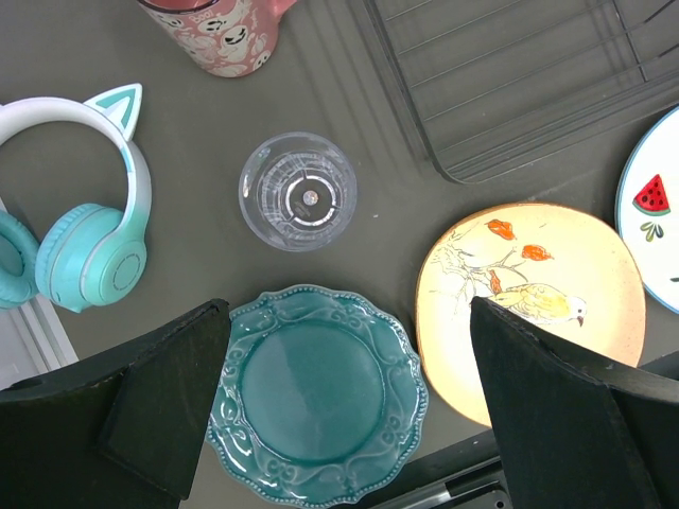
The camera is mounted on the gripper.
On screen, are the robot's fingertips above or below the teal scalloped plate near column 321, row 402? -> In the image, the robot's fingertips are above the teal scalloped plate near column 321, row 402.
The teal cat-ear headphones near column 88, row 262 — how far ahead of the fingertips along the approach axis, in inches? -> I'd say 4.5 inches.
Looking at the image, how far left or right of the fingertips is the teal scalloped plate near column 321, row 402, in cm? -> Something like 2.3 centimetres left.
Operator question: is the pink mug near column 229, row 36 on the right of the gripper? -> no
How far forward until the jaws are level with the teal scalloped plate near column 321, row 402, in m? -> Something like 0.060 metres.
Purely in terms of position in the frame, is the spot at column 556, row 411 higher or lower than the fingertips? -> The spot at column 556, row 411 is lower in the frame.
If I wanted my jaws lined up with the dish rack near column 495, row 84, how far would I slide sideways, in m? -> My estimate is 0.131 metres right.
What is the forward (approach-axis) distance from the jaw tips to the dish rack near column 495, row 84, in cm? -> 27.4 centimetres from the fingertips.
